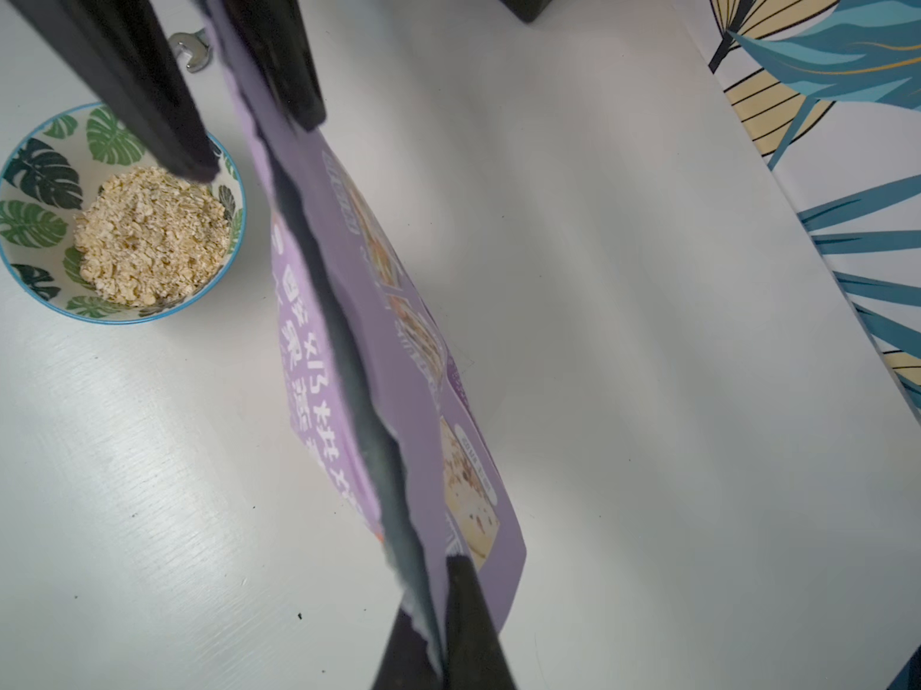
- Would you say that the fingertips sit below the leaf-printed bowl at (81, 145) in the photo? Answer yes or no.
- Yes.
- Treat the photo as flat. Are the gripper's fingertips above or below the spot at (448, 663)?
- Above.
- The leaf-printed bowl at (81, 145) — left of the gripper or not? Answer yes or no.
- Yes.
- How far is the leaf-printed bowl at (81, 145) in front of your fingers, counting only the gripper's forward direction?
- 7.5 inches.
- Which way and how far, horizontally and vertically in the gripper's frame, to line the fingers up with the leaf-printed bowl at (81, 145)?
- 8.3 inches left; 3.3 inches up.
